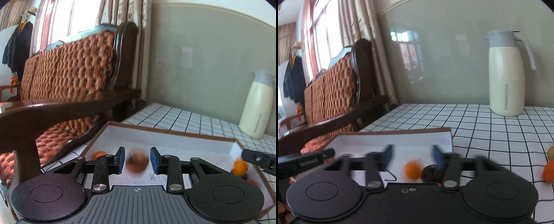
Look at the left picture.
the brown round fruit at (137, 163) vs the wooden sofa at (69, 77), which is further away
wooden sofa
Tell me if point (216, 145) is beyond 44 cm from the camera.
nope
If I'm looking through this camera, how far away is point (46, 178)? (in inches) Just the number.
2.3
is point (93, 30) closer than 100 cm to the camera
yep
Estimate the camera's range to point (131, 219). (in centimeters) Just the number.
4.0
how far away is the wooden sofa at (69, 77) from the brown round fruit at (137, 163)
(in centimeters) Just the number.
66.0
